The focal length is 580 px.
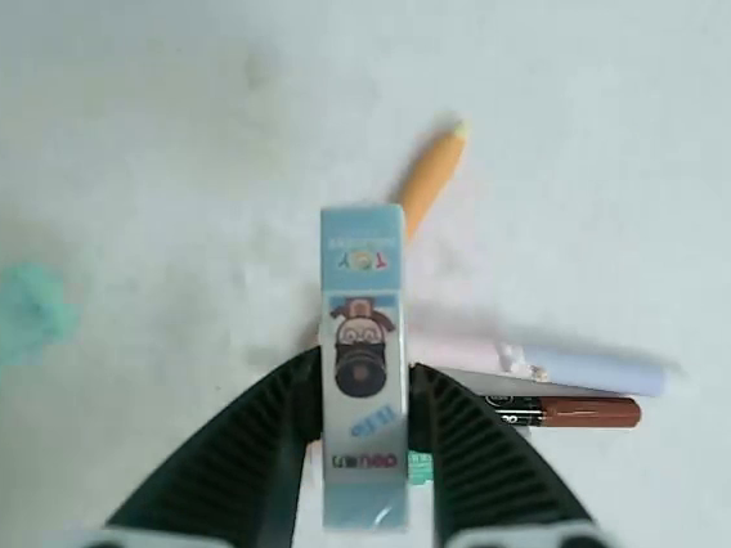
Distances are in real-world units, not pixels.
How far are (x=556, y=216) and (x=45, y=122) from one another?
0.17m

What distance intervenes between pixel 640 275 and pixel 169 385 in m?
0.18

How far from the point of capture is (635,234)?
0.670 feet

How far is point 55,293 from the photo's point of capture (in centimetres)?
20.6

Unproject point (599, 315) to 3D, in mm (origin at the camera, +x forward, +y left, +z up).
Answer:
(211, -86, -15)

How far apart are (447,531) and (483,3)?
0.16 metres

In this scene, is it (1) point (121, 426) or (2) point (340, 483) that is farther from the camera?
(1) point (121, 426)

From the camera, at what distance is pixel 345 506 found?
121 millimetres

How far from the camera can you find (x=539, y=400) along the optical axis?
205 mm

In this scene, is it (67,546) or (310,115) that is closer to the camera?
(67,546)

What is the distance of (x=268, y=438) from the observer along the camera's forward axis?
0.342ft

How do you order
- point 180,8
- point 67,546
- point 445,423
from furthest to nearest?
1. point 180,8
2. point 445,423
3. point 67,546

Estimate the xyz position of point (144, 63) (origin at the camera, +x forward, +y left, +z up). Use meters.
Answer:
(0.189, 0.070, 0.067)

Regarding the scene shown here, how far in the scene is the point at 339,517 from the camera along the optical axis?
0.397ft

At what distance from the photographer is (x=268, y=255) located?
0.20 metres

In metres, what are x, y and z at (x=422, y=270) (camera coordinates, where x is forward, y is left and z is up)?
(0.206, -0.020, 0.001)

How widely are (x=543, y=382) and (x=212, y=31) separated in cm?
16.3

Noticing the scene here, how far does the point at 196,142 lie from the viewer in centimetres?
19.5

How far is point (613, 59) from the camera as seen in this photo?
190 mm

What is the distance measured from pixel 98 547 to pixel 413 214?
5.55 inches

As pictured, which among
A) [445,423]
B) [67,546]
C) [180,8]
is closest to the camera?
[67,546]

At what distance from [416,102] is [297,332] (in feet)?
0.29

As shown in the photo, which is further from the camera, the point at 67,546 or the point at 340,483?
the point at 340,483
